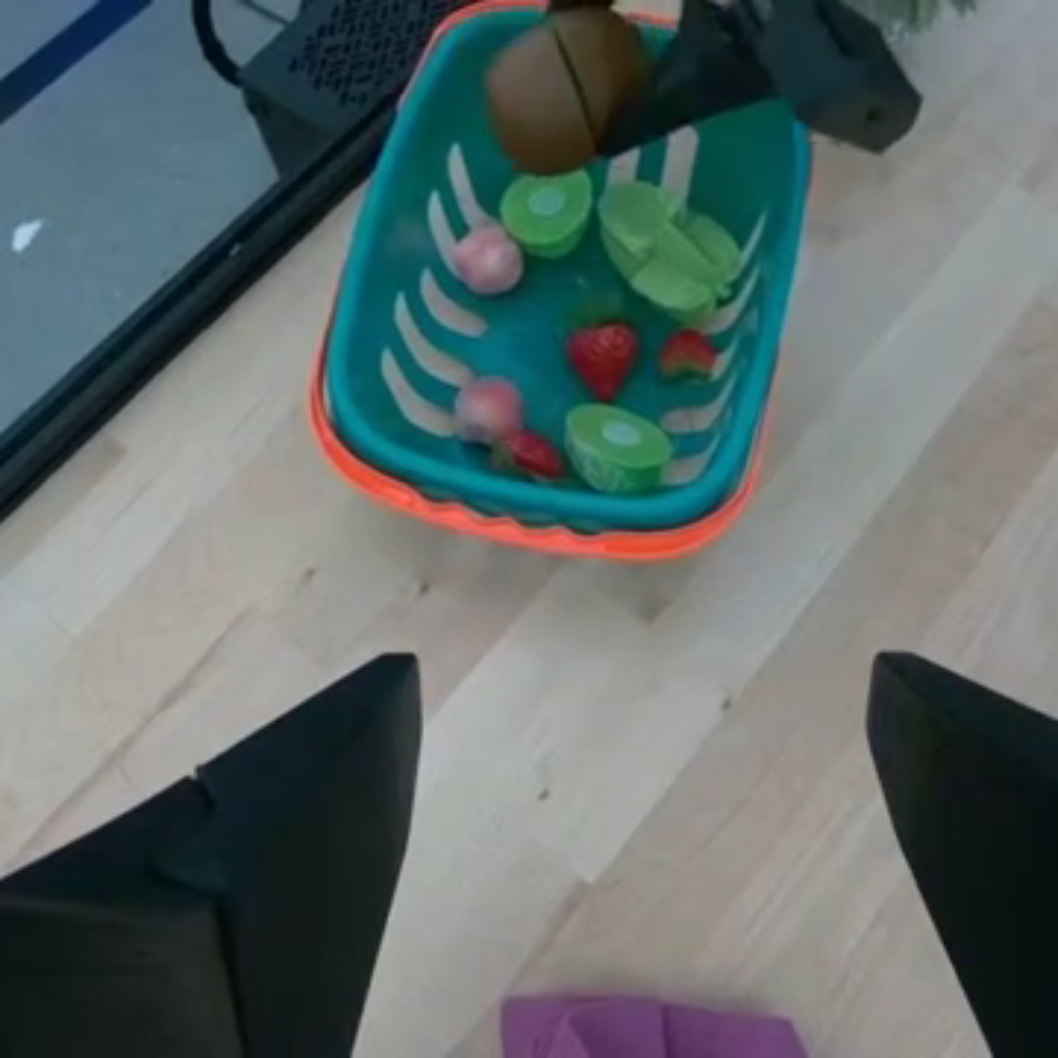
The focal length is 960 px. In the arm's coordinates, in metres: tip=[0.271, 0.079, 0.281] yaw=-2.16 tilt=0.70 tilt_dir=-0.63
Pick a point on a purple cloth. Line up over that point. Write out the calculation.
Purple cloth: pixel (542, 1015)
Spot straight below the gripper: (572, 835)
Offset right in the image ≈ -0.012 m
Offset up in the image ≈ -0.065 m
Image right, in the arm's axes = (cos(yaw), sin(yaw)) = (cos(-2.16), sin(-2.16)) = (-0.556, -0.831)
Image up, in the arm's axes = (-sin(yaw), cos(yaw)) = (0.831, -0.556)
Move = offset right * image right + offset up * image up = -0.012 * (-0.556, -0.831) + (-0.065) * (0.831, -0.556) = (-0.047, 0.046) m
Target = tip + move = (0.271, 0.079) + (-0.047, 0.046) = (0.224, 0.125) m
Length of the move = sqrt((-0.047)^2 + 0.046^2) = 0.066 m
Lined up before moving (within 0.02 m)? 0.066 >= 0.02, so no
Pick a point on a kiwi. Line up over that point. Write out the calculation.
Kiwi: pixel (568, 72)
Spot straight below the gripper: (572, 835)
Offset right in the image ≈ -0.005 m
Offset up in the image ≈ 0.247 m
Image right, in the arm's axes = (cos(yaw), sin(yaw)) = (cos(-2.16), sin(-2.16)) = (-0.556, -0.831)
Image up, in the arm's axes = (-sin(yaw), cos(yaw)) = (0.831, -0.556)
Move = offset right * image right + offset up * image up = -0.005 * (-0.556, -0.831) + 0.247 * (0.831, -0.556) = (0.208, -0.133) m
Target = tip + move = (0.271, 0.079) + (0.208, -0.133) = (0.479, -0.054) m
Length of the move = sqrt(0.208^2 + (-0.133)^2) = 0.247 m
Lined up before moving (within 0.02 m)? 0.247 >= 0.02, so no
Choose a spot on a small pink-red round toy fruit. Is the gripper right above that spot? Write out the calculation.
Small pink-red round toy fruit: pixel (489, 409)
Spot straight below the gripper: (572, 835)
Offset right in the image ≈ -0.036 m
Offset up in the image ≈ 0.174 m
Image right, in the arm's axes = (cos(yaw), sin(yaw)) = (cos(-2.16), sin(-2.16)) = (-0.556, -0.831)
Image up, in the arm's axes = (-sin(yaw), cos(yaw)) = (0.831, -0.556)
Move = offset right * image right + offset up * image up = -0.036 * (-0.556, -0.831) + 0.174 * (0.831, -0.556) = (0.165, -0.067) m
Target = tip + move = (0.271, 0.079) + (0.165, -0.067) = (0.436, 0.012) m
Length of the move = sqrt(0.165^2 + (-0.067)^2) = 0.178 m
Lined up (within 0.02 m)? 0.178 >= 0.02, so no
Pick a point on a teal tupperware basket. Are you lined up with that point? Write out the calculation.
Teal tupperware basket: pixel (424, 336)
Spot straight below the gripper: (572, 835)
Offset right in the image ≈ -0.067 m
Offset up in the image ≈ 0.213 m
Image right, in the arm's axes = (cos(yaw), sin(yaw)) = (cos(-2.16), sin(-2.16)) = (-0.556, -0.831)
Image up, in the arm's axes = (-sin(yaw), cos(yaw)) = (0.831, -0.556)
Move = offset right * image right + offset up * image up = -0.067 * (-0.556, -0.831) + 0.213 * (0.831, -0.556) = (0.214, -0.063) m
Target = tip + move = (0.271, 0.079) + (0.214, -0.063) = (0.485, 0.016) m
Length of the move = sqrt(0.214^2 + (-0.063)^2) = 0.223 m
Lined up (within 0.02 m)? 0.223 >= 0.02, so no
